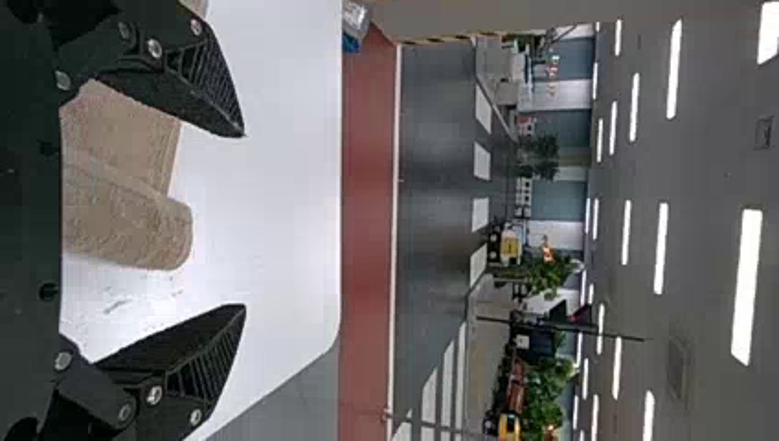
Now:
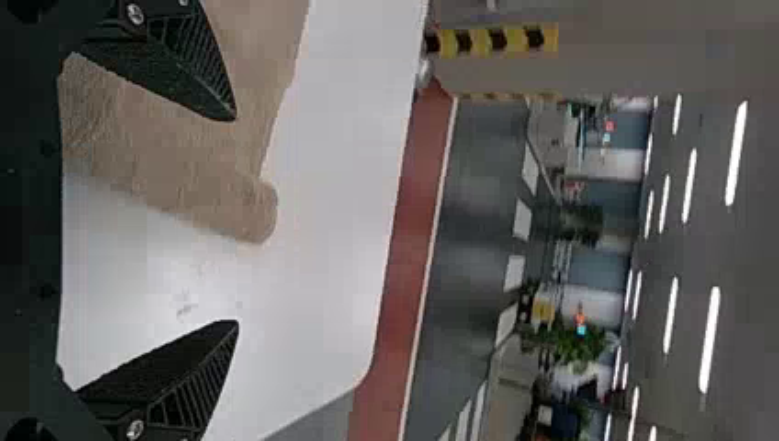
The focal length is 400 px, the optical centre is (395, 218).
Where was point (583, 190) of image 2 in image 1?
[536, 124]
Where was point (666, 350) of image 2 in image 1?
[624, 266]
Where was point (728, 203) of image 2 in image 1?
[670, 116]
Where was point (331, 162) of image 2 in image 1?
[256, 130]
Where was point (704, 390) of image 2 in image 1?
[659, 292]
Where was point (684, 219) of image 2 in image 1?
[632, 141]
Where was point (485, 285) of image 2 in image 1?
[453, 232]
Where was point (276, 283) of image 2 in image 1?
[216, 269]
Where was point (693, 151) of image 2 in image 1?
[636, 75]
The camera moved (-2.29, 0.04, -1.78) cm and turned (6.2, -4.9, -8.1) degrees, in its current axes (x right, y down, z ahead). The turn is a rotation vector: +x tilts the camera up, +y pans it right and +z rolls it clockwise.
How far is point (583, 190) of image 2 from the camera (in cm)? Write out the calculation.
Same point in image 1: (536, 124)
Lens distortion: small
With the camera's turn undone = (536, 124) rotated by (-6.2, 4.9, 8.1) degrees = (582, 190)
Parallax in x = 582 - 583 = -1 px, too small to triangulate
Depth ≈ 1315.8 cm
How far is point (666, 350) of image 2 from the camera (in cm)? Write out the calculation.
Same point in image 1: (624, 266)
Lens distortion: small
With the camera's turn undone = (624, 266) rotated by (-6.2, 4.9, 8.1) degrees = (665, 352)
Parallax in y = 352 - 350 = 2 px, too small to triangulate
Depth ≈ 727.7 cm
